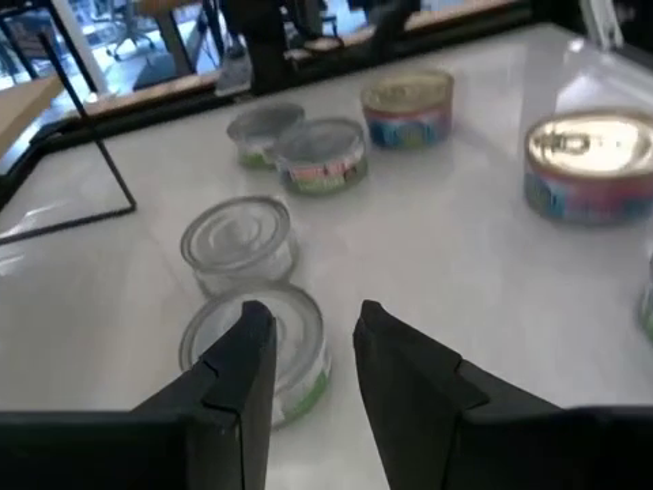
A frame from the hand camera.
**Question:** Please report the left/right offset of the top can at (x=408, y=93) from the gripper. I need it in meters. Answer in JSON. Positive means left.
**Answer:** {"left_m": -0.117}

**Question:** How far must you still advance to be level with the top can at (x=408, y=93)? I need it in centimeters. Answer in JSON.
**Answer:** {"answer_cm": 34.2}

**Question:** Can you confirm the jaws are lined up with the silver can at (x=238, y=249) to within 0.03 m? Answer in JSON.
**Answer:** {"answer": false}

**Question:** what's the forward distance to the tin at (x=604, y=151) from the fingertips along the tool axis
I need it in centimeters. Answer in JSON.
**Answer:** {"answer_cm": 18.7}

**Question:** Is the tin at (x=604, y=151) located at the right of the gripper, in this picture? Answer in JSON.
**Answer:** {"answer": true}

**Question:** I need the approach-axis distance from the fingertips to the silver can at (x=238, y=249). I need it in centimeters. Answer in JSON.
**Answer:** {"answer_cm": 20.1}

